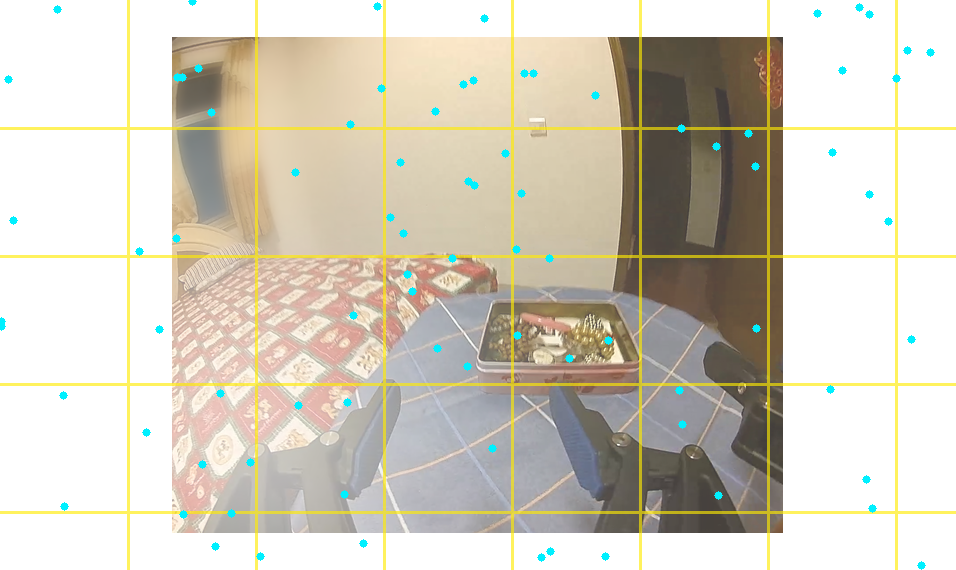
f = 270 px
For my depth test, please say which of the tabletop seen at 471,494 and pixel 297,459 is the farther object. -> the tabletop seen at 471,494
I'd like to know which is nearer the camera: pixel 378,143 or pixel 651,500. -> pixel 651,500
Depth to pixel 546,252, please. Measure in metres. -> roughly 1.53 m
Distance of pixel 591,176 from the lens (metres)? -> roughly 1.26 m
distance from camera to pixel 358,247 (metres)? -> roughly 1.99 m
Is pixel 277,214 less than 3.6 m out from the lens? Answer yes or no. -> yes
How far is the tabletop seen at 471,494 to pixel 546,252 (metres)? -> roughly 1.45 m
